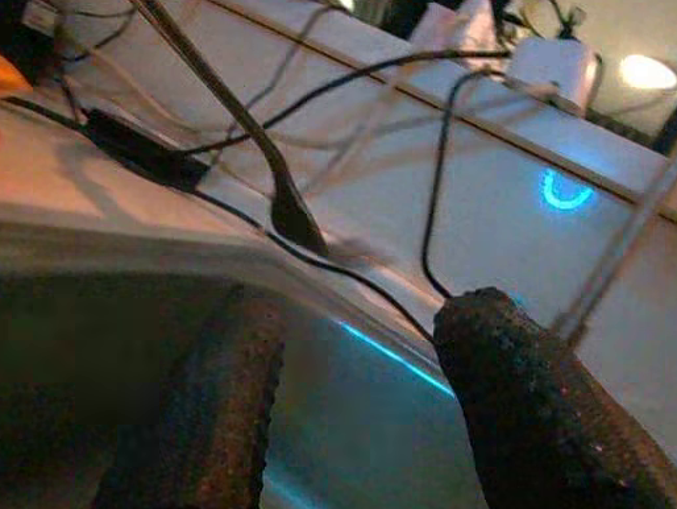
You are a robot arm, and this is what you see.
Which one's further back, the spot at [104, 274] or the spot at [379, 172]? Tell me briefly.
The spot at [379, 172].

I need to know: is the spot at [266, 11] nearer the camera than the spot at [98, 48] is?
yes

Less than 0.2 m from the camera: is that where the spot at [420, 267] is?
no

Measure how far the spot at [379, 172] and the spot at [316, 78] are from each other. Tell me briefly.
approx 0.119 m

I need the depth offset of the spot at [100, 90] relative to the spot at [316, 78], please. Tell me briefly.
Roughly 0.101 m farther from the camera.

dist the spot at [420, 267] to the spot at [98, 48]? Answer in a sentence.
It comes to 0.484 m.

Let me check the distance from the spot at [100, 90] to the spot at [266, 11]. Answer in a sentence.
The distance is about 0.241 m.

